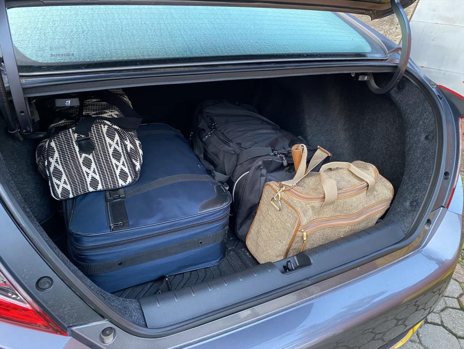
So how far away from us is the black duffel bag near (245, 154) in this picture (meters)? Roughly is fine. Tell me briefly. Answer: The camera is 1.6 meters from the black duffel bag near (245, 154).
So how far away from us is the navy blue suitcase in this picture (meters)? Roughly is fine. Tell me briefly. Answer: The camera is 1.3 meters from the navy blue suitcase.
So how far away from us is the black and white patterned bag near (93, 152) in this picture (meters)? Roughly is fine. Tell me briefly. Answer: The camera is 1.4 meters from the black and white patterned bag near (93, 152).
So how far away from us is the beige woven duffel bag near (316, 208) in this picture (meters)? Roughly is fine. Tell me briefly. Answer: The camera is 1.4 meters from the beige woven duffel bag near (316, 208).
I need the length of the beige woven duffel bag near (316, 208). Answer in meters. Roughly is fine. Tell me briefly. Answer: close to 0.5 meters
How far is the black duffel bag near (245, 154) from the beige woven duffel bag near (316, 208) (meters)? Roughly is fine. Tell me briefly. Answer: roughly 0.4 meters
